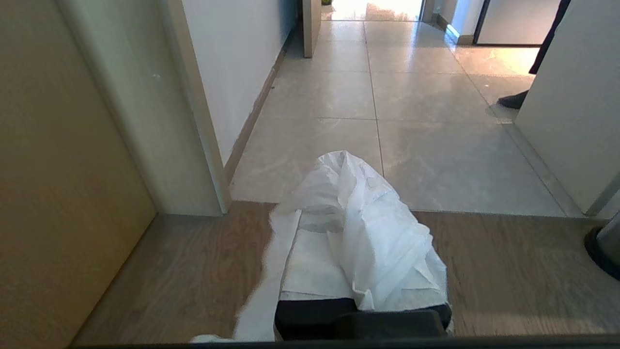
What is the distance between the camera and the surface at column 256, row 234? About 40.5 inches.
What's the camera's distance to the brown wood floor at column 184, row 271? About 36.5 inches.
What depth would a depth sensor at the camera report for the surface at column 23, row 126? About 24.7 inches.
